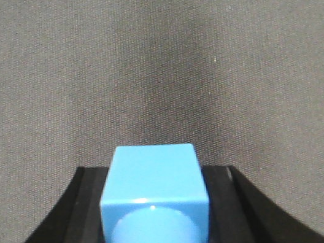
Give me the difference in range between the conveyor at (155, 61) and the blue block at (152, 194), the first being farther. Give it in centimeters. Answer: 17
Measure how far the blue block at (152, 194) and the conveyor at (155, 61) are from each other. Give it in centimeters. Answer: 19
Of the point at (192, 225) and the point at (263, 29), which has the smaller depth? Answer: point at (192, 225)
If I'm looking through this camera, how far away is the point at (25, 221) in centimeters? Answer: 24
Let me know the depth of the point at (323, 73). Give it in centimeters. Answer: 25
